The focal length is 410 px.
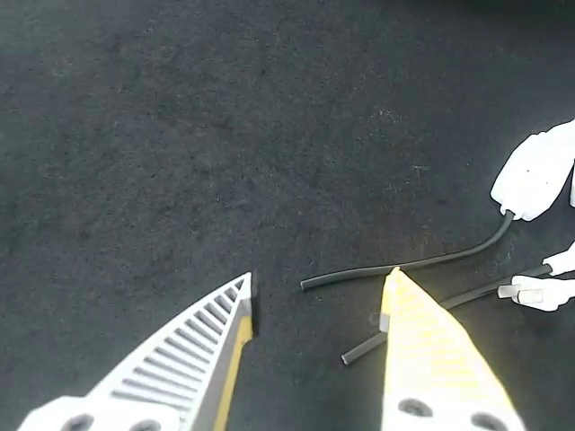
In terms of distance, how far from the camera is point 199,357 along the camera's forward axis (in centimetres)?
9.1

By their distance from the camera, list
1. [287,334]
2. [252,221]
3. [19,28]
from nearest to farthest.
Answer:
[287,334]
[252,221]
[19,28]

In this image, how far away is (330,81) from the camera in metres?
0.264

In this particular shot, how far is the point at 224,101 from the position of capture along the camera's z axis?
247mm

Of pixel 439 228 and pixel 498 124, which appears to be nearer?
pixel 439 228

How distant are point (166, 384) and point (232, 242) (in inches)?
5.00

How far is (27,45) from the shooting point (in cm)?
24.8

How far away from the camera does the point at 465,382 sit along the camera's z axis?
3.16 inches

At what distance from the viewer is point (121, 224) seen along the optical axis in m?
0.207

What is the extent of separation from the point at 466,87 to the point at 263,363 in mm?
221

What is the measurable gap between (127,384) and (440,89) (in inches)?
10.32

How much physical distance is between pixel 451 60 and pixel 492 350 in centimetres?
19.3

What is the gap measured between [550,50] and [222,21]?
24.2 cm

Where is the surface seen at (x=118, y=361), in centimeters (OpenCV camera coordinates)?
(-7.0, 6.6, 17.9)

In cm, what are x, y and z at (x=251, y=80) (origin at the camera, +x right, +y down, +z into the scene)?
(-1.6, -8.2, 25.6)

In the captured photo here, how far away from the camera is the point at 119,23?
0.264 meters

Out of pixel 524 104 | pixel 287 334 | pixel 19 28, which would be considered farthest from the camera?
pixel 524 104

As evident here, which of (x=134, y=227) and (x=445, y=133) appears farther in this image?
(x=445, y=133)

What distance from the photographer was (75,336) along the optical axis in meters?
0.182

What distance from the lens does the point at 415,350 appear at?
0.305 ft

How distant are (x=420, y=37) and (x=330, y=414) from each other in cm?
25.2

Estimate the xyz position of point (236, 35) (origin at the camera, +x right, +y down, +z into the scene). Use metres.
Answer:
(-0.027, -0.116, 0.271)

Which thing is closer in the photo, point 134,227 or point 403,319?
point 403,319
